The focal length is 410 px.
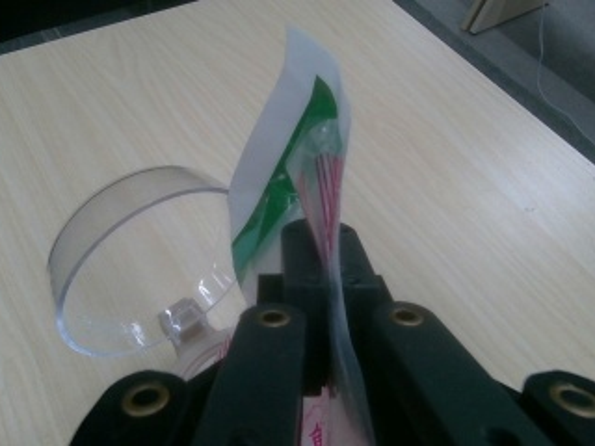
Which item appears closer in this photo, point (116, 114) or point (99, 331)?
point (99, 331)

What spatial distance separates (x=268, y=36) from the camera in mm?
443

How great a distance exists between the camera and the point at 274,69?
418 millimetres

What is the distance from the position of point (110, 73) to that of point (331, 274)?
0.384 m

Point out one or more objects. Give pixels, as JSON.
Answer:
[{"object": "clear plastic funnel", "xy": [129, 270]}]

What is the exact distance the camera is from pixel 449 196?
1.226 ft

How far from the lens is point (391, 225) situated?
0.347m

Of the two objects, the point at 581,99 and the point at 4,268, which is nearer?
the point at 4,268

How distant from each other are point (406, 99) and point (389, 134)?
5.8 centimetres

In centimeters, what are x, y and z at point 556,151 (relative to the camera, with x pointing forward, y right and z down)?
(42.8, 26.6, -7.4)

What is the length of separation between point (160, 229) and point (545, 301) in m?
0.313

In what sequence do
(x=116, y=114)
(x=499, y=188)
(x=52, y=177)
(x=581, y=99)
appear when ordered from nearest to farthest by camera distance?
(x=52, y=177)
(x=116, y=114)
(x=499, y=188)
(x=581, y=99)

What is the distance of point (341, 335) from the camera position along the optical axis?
0.077 metres

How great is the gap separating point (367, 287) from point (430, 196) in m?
0.311

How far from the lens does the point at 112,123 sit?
35.2 cm

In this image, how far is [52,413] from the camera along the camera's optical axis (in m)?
0.237

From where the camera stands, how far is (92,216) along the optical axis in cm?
11.8

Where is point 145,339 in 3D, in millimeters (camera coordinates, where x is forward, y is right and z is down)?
(162, -62, 48)
